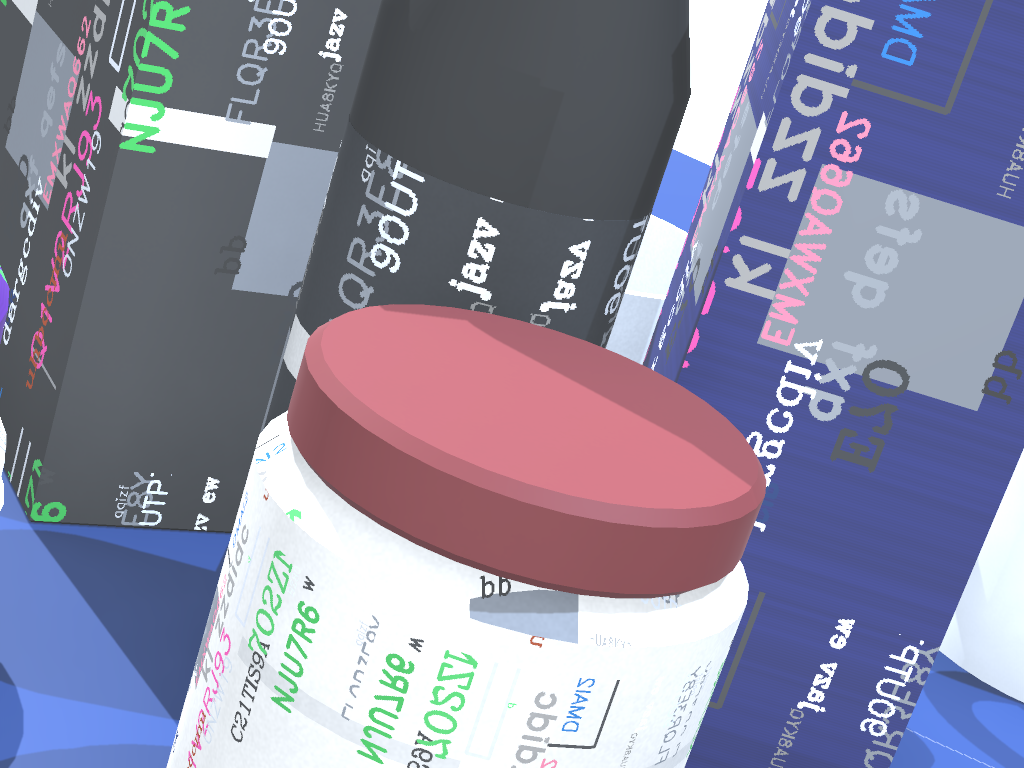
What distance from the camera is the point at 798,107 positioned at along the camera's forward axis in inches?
14.48

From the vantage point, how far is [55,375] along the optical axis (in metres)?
0.44

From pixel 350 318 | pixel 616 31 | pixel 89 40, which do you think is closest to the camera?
pixel 350 318

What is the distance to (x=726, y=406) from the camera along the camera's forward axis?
388 mm

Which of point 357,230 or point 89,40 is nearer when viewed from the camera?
point 357,230

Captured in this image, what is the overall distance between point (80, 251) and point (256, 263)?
0.04 meters

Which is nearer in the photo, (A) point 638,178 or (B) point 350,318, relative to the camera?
(B) point 350,318

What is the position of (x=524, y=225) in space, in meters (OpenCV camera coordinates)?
(0.002, -0.028, 0.359)

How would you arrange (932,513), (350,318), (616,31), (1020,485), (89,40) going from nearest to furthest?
(350,318) → (616,31) → (932,513) → (89,40) → (1020,485)

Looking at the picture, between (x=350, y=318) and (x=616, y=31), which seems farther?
(x=616, y=31)

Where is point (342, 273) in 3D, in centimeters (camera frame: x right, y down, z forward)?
(-3.1, -2.0, 37.3)

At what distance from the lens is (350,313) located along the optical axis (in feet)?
1.07

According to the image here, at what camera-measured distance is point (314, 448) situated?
0.983 feet

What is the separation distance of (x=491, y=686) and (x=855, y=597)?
0.429 ft

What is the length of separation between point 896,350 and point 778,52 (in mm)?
61

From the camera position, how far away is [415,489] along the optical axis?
0.941 feet

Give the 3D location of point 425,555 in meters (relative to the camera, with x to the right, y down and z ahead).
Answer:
(-0.012, 0.024, 0.290)

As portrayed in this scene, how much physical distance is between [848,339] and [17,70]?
216mm

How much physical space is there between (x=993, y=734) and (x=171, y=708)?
0.684ft

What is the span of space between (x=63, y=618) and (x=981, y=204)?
198 millimetres

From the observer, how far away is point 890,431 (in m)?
0.39

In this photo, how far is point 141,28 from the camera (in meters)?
0.41

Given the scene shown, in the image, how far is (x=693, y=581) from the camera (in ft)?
0.98
